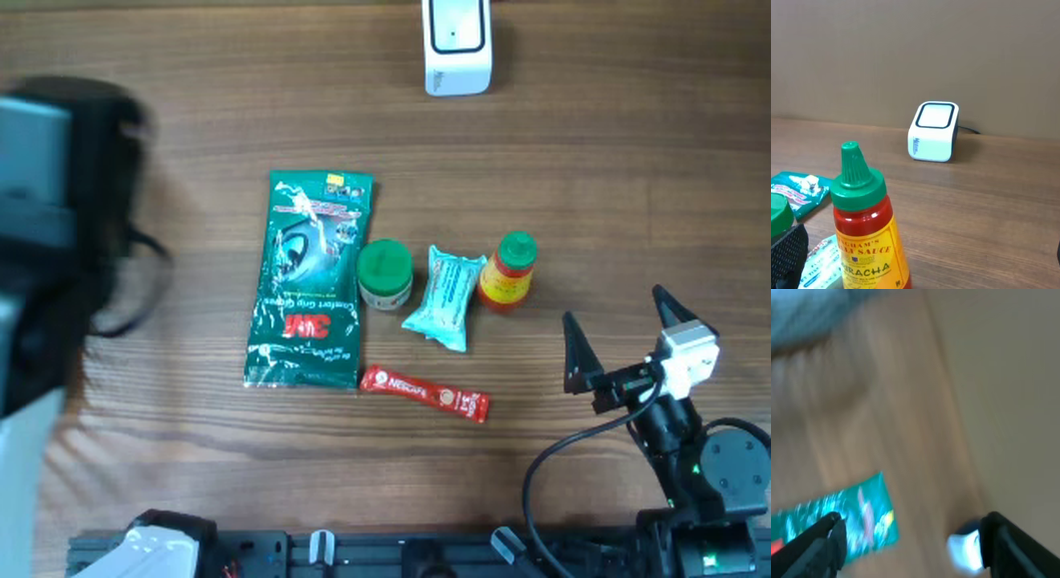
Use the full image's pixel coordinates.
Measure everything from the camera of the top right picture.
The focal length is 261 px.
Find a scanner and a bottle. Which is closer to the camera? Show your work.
Scanner: pixel (934, 130), depth ≈ 51.5 cm
Bottle: pixel (865, 233), depth ≈ 18.9 cm
Depths: 18.9 < 51.5
Answer: bottle
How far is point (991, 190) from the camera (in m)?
0.43
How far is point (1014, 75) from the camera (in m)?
0.57
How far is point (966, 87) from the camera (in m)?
0.61
